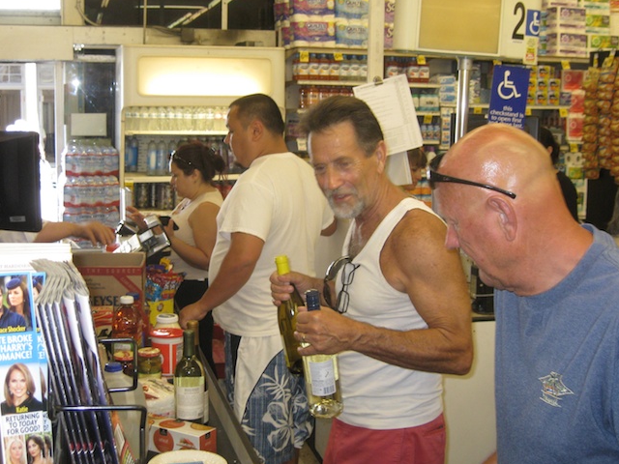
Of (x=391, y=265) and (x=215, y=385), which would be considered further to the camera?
(x=215, y=385)

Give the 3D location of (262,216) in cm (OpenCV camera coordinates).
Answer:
(-19, -7, 341)

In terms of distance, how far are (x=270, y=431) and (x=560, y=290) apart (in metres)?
1.99

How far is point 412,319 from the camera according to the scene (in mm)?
2327

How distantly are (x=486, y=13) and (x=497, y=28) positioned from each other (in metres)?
0.11

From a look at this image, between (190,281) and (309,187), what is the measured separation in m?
1.61

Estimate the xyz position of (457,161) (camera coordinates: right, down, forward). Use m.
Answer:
(0.30, -0.14, 1.64)

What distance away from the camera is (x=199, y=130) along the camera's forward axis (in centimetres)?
745

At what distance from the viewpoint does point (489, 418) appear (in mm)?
3976

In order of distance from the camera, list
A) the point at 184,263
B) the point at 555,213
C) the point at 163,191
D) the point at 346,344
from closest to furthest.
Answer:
the point at 555,213 → the point at 346,344 → the point at 184,263 → the point at 163,191

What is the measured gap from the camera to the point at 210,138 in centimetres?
777

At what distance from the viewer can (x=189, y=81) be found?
7586mm

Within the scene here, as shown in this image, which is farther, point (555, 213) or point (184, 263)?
point (184, 263)

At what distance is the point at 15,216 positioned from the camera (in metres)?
3.64

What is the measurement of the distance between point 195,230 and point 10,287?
3675 mm

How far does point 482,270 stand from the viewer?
164cm

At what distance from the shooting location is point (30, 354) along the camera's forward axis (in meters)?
1.14

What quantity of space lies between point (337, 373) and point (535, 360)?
2.65ft

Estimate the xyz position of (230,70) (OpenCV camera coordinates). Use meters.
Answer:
(-0.72, -1.49, 7.63)

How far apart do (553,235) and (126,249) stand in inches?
98.9

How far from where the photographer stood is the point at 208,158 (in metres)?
5.01

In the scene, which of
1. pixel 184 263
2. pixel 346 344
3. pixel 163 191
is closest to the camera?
pixel 346 344

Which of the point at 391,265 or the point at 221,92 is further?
the point at 221,92
